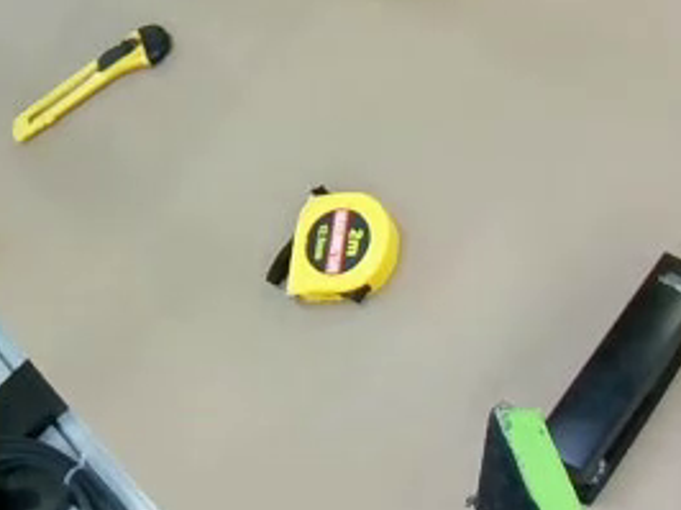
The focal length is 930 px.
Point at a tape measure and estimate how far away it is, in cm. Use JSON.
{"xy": [339, 255], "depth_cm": 49.7}
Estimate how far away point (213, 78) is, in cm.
63.4
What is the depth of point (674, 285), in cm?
38.2
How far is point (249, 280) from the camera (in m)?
0.547
